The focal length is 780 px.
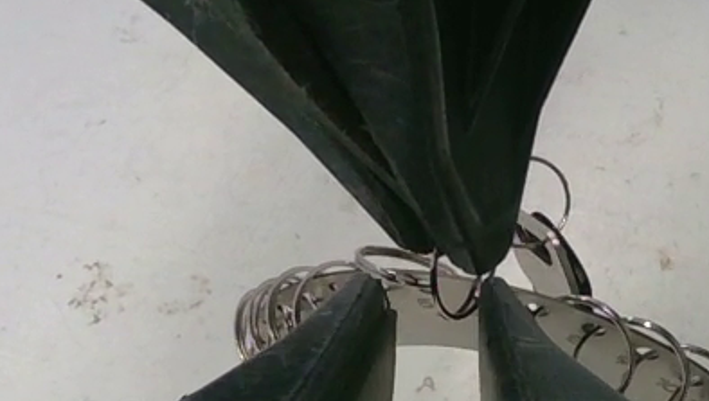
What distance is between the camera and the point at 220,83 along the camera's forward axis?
47.9 centimetres

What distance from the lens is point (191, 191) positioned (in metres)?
0.42

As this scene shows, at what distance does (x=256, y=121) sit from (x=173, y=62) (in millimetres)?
88

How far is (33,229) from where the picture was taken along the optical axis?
426 millimetres

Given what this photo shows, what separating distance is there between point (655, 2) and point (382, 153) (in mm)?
407

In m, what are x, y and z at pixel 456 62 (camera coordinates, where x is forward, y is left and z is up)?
(0.095, -0.013, 0.017)

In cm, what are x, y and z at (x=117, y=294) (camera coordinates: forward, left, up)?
(38.4, 11.0, -4.4)

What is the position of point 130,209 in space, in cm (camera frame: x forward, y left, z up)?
(42.2, 11.4, -0.5)

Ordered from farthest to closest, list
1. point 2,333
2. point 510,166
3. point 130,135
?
point 130,135
point 2,333
point 510,166

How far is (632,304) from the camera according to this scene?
0.32m

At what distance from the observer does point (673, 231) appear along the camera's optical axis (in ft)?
1.12

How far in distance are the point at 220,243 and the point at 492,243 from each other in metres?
0.29

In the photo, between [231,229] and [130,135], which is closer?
[231,229]

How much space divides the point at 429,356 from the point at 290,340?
0.23 metres

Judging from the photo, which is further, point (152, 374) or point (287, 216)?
point (287, 216)

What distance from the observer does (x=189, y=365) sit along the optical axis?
34.8 centimetres

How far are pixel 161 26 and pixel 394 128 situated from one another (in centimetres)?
46.8

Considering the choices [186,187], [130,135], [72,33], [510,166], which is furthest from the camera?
[72,33]

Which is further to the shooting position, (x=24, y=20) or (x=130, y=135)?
(x=24, y=20)

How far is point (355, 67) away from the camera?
0.09 metres

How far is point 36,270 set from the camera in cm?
40.6

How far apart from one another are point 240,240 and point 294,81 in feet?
1.01

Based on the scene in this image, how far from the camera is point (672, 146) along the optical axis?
1.232 feet
